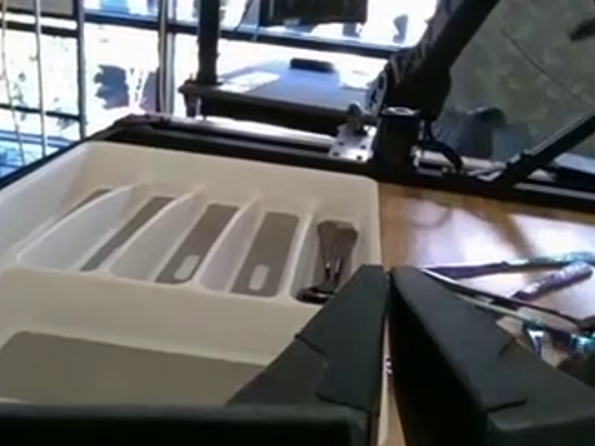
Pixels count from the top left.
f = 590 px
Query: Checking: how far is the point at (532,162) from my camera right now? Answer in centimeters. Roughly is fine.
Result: 75cm.
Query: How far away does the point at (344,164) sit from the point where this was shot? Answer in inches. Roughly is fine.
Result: 31in.
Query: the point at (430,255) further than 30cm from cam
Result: Yes.
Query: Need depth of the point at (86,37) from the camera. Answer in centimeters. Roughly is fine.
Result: 312cm.
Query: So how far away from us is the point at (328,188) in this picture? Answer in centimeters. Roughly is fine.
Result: 64cm.
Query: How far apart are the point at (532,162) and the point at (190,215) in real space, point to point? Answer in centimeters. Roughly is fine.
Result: 45cm.
